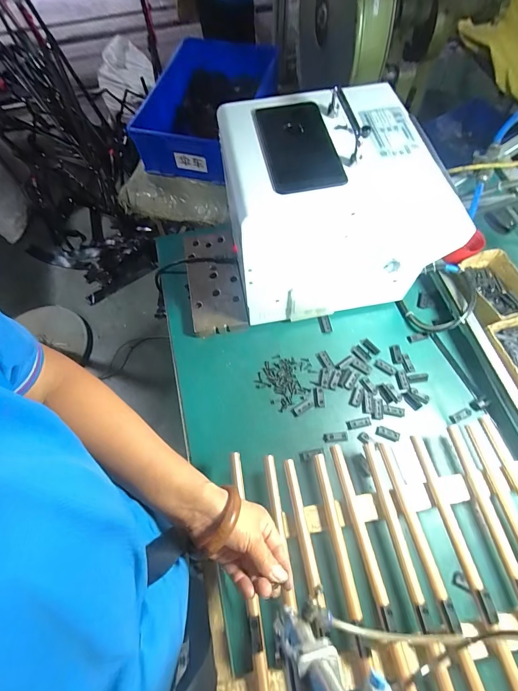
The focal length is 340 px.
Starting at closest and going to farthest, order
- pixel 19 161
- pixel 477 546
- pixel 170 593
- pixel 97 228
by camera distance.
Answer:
pixel 170 593, pixel 477 546, pixel 19 161, pixel 97 228

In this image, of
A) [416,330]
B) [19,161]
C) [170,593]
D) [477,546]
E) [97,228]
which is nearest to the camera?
[170,593]

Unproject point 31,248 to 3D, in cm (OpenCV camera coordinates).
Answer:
(-133.8, -57.2, 198.8)

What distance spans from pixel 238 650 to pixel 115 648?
0.888 ft

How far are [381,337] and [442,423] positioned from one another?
0.179m

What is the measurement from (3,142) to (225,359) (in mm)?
1828

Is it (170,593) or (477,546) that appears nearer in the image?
(170,593)

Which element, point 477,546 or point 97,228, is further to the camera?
point 97,228

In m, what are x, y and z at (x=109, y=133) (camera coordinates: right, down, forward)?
(-0.951, -1.342, 2.141)

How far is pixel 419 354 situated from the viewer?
2.040 feet

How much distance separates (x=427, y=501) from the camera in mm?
478

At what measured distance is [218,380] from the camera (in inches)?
24.44

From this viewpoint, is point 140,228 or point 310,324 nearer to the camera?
point 310,324

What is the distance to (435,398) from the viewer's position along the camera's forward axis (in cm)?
58.4

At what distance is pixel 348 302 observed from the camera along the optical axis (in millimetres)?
621

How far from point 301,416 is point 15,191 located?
198.1 centimetres

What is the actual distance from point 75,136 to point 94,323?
128.7 cm

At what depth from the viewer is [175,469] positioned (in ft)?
1.203

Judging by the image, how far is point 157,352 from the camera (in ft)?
5.024

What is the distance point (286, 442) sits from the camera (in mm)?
559

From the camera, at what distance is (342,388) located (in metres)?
0.595

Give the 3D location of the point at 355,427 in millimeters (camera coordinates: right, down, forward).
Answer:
(162, 138, 568)

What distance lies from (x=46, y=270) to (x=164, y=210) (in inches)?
45.00
